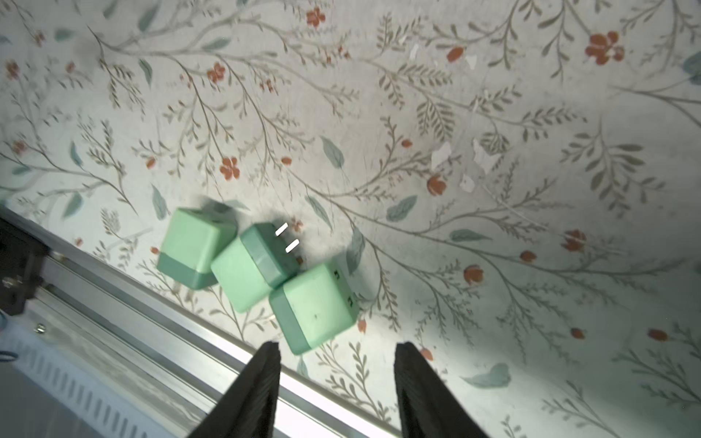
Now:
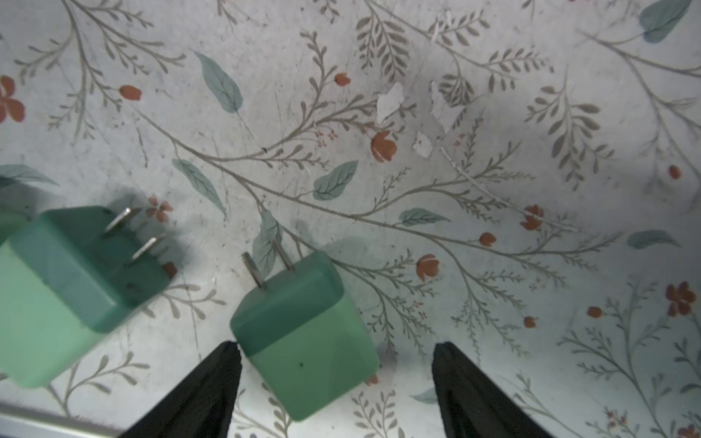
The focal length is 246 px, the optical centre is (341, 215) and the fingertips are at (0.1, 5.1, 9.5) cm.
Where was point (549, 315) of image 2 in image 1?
[599, 330]
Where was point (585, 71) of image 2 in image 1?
[622, 117]
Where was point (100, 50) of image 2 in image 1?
[274, 140]
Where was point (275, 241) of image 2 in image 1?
[360, 247]
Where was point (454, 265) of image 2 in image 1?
[497, 275]
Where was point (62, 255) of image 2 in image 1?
[260, 246]
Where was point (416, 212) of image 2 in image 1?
[463, 232]
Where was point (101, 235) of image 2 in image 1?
[273, 238]
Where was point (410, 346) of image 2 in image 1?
[460, 335]
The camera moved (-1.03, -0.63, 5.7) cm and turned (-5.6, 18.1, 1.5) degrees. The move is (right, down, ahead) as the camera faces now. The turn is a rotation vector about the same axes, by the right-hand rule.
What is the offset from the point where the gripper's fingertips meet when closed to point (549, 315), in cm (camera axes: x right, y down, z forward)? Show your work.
Match in image 1: (599, 330)
Lens distortion: small
With the camera's turn undone = (599, 330) rotated by (5.6, -18.1, -1.5) degrees = (470, 277)
Shift in x = 470 - 549 = -79 px
Pixels from centre = 470 - 341 = 129 px
Depth = (focal length · move right - pixels from centre · move ahead) / shift = (246 · (-1.03) - 129 · 5.7) / (-79) = (-253.38 - 735.3) / (-79) = -988.68 / (-79) = 12.5 cm
Right of the camera ≈ 10.6 cm
Down from the camera ≈ 4.8 cm
From the fingertips = (right, down, depth) - fingertips = (10.6, 4.8, 12.5) - (0.1, 5.1, 9.5) = (10.5, -0.3, 3.0) cm
Would closing now pinch that exact spot? no
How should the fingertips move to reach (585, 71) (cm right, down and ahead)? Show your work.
Match in image 1: (622, 117)
Lens distortion: small
With the camera's turn undone = (622, 117) rotated by (5.6, -18.1, -1.5) degrees = (491, 110)
Shift in x = 491 - 585 = -94 px
Pixels from centre = 491 - 341 = 150 px
Depth = (focal length · move right - pixels from centre · move ahead) / shift = (246 · (-1.03) - 150 · 5.7) / (-94) = (-253.38 - 855) / (-94) = -1108.38 / (-94) = 11.8 cm
Right of the camera ≈ 11.8 cm
Down from the camera ≈ -6.5 cm
From the fingertips = (right, down, depth) - fingertips = (11.8, -6.5, 11.8) - (0.1, 5.1, 9.5) = (11.7, -11.6, 2.3) cm
Would closing now pinch that exact spot? no
